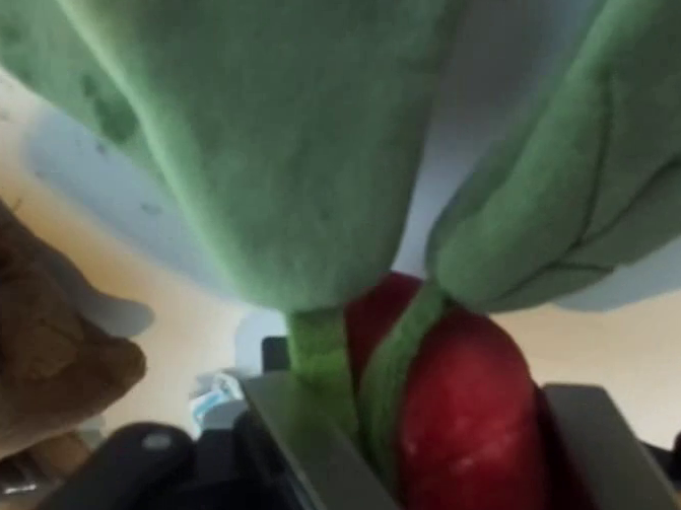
1. How far is the red plush seen at [473, 460] from me, looking through this camera?
Options: 12 cm | 20 cm
12 cm
2. What's the camera's distance to pixel [590, 429]?
Options: 4 cm | 7 cm | 13 cm
13 cm
3. So how far away from us is pixel [252, 148] in this picture?
Options: 20 cm | 7 cm | 36 cm | 11 cm
11 cm
4. Compute the norm of the vector from pixel [590, 429] to the red plush seen at [473, 460]. Measure in cm. No need to be exact.
2 cm
5. Checking: how far is pixel [66, 52] from my camera right now?
Options: 6 cm | 1 cm | 3 cm | 13 cm
13 cm
6. Looking at this photo, what's the depth of pixel [107, 335]?
Options: 58 cm | 34 cm | 20 cm
20 cm
7. Of pixel [81, 273] and pixel [249, 71], which sits deeper in the scene?
Options: pixel [81, 273] | pixel [249, 71]
pixel [81, 273]
